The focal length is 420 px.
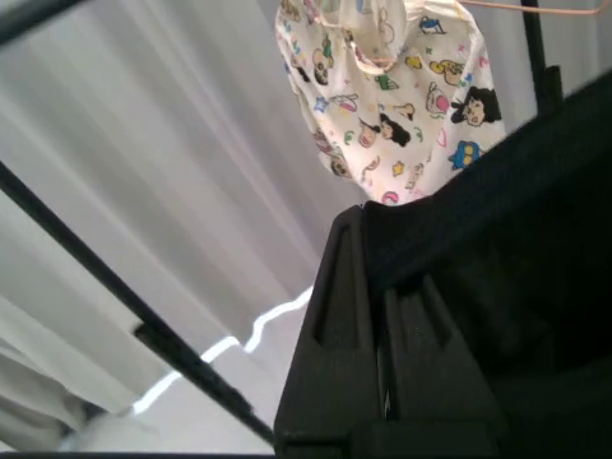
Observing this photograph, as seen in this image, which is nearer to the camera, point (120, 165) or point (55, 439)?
point (120, 165)

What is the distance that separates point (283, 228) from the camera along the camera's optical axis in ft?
4.796

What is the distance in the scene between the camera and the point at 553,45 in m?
1.399

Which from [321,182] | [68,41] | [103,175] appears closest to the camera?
[68,41]

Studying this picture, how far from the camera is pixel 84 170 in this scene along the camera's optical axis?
3.865 ft

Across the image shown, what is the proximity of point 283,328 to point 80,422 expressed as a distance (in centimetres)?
83.4

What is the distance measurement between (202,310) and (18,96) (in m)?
0.834

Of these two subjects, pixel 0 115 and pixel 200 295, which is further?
pixel 200 295

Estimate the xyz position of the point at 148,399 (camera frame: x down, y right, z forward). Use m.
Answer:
(0.639, -0.589, 1.586)

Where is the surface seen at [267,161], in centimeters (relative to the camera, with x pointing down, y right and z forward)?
(-21.6, -12.1, 133.0)

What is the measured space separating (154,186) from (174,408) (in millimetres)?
819

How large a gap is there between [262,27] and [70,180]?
67.4 cm

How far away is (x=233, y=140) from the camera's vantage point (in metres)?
1.270

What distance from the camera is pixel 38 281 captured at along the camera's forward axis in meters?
1.273

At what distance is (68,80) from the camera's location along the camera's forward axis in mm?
1073

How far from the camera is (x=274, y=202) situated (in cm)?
140.3

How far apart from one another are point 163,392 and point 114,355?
0.853ft

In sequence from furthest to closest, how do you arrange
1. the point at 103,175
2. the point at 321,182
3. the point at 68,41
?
the point at 321,182
the point at 103,175
the point at 68,41

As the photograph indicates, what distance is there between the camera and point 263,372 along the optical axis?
1.455 metres

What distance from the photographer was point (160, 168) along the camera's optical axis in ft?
4.086

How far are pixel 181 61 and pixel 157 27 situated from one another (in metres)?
0.097

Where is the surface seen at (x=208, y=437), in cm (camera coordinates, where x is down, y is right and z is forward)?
(67.6, -31.4, 135.8)

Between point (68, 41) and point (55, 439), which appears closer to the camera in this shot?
point (68, 41)
